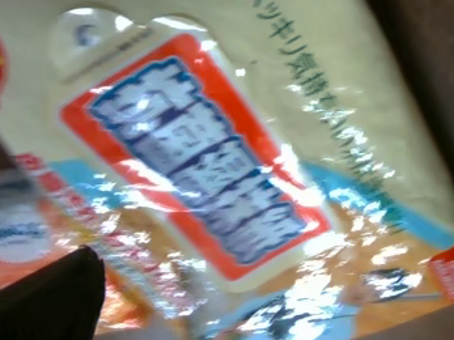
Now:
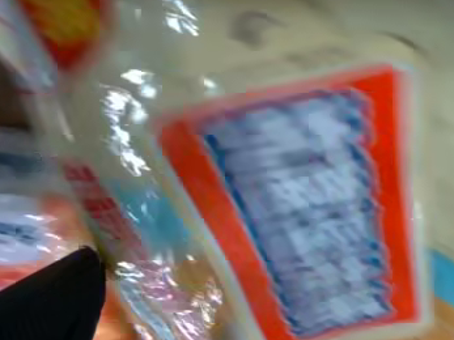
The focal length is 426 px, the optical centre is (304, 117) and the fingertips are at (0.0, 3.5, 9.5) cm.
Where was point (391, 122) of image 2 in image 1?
[213, 71]
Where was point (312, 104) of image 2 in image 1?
[153, 74]
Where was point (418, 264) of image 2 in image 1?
[301, 178]
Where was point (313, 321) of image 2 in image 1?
[253, 250]
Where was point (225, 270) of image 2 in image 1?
[166, 224]
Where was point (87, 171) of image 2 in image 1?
[36, 161]
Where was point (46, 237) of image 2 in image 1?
[48, 230]
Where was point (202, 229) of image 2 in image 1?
[133, 192]
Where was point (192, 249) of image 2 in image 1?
[135, 211]
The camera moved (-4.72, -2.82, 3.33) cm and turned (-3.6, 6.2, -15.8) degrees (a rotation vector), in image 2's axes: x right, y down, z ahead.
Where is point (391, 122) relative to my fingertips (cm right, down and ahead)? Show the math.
Same point in image 1: (213, 71)
Lens distortion: small
Corrected for the turn = (213, 71) rotated by (3.6, -6.2, 15.8) degrees = (183, 12)
Disparity in x = 183 − 391 = -208 px
Pixels from centre = 183 − 304 = -121 px
Depth = (focal length × move right − pixels from centre × move ahead) ÷ disparity = (426 × (-4.72) − (-121) × 3.33) ÷ (-208) = (-2010.72 − (-402.93)) ÷ (-208) = -1607.79 ÷ (-208) = 7.7 cm
Right of the camera = (x − centre x) × depth ÷ focal length = (391 − 304) × 7.7 ÷ 426 = 1.6 cm
Down from the camera = (y − centre y) × depth ÷ focal length = (122 − 117) × 7.7 ÷ 426 = 0.1 cm
Offset = (right, down, depth) − fingertips = (1.6, 0.1, 7.7) − (0.0, 3.5, 9.5) = (1.6, -3.4, -1.8) cm
Is that point where the fingertips would close? no
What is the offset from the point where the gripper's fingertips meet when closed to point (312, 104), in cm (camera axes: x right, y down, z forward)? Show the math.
Same point in image 1: (153, 74)
Lens distortion: small
Corrected for the turn = (153, 74) rotated by (3.6, -6.2, 15.8) degrees = (120, -4)
Disparity in x = 120 − 312 = -192 px
Pixels from centre = 120 − 304 = -184 px
Depth = (focal length × move right − pixels from centre × move ahead) ÷ disparity = (426 × (-4.72) − (-184) × 3.33) ÷ (-192) = (-2010.72 − (-612.72)) ÷ (-192) = -1398 ÷ (-192) = 7.3 cm
Right of the camera = (x − centre x) × depth ÷ focal length = (312 − 304) × 7.3 ÷ 426 = 0.1 cm
Down from the camera = (y − centre y) × depth ÷ focal length = (104 − 117) × 7.3 ÷ 426 = -0.2 cm
Offset = (right, down, depth) − fingertips = (0.1, -0.2, 7.3) − (0.0, 3.5, 9.5) = (0.1, -3.7, -2.2) cm
Is that point where the fingertips would close? no
